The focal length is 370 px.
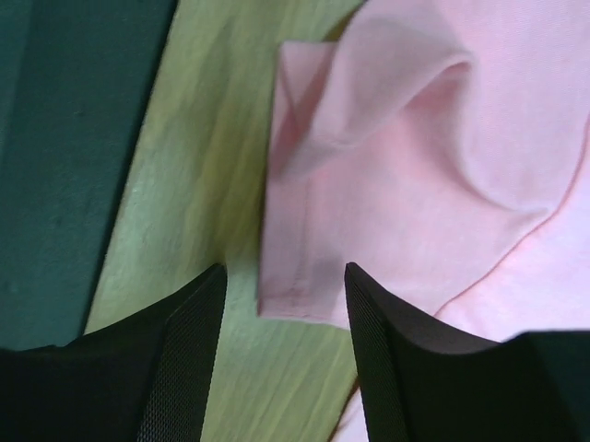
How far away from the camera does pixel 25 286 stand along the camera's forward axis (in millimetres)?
142

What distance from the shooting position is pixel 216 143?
0.440 ft

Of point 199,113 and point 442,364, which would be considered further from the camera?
point 199,113

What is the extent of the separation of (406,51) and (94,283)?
14.9 cm

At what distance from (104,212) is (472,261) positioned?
0.158 metres

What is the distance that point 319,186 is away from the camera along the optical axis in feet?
0.480

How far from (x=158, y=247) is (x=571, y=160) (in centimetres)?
17.7

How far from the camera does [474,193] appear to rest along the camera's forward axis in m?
0.156

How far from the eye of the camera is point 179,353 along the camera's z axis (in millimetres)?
93

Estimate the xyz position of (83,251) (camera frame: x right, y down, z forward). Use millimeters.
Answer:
(-83, 11, 141)

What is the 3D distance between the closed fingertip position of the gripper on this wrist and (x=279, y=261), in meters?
0.007

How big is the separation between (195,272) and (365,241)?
0.073m

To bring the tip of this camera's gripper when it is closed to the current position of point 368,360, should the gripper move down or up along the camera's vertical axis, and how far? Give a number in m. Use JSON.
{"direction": "down", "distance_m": 0.020}

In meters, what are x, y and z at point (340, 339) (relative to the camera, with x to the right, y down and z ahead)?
(0.021, 0.056, 0.176)

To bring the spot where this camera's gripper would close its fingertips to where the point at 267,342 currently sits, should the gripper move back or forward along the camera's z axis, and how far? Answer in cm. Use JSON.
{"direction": "forward", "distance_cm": 2.1}

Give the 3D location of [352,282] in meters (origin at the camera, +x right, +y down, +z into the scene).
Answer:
(0.020, 0.021, 0.132)

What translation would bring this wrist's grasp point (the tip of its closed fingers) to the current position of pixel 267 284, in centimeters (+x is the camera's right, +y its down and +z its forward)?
(-0.7, 0.7, 1.0)

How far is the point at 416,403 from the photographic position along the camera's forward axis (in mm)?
61

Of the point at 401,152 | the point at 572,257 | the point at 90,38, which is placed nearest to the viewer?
the point at 90,38

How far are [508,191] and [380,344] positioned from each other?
107mm

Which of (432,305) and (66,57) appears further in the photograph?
(432,305)

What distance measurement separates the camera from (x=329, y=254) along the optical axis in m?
0.158

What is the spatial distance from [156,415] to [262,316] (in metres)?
0.086

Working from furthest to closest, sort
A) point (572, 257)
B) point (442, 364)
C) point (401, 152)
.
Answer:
point (572, 257), point (401, 152), point (442, 364)

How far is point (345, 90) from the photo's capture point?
132 mm

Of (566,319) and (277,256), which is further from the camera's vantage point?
(566,319)

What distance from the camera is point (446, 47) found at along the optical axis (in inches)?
5.04
